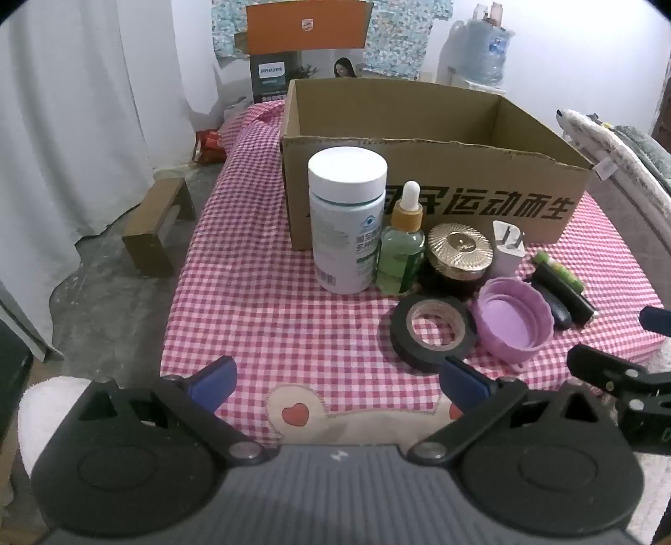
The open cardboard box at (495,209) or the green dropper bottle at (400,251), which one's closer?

The green dropper bottle

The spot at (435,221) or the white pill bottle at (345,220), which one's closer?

The white pill bottle at (345,220)

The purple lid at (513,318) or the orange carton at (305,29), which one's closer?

The purple lid

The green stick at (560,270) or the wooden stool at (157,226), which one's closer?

The green stick

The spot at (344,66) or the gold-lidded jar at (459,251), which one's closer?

The gold-lidded jar at (459,251)

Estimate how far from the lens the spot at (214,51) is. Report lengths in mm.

1317mm

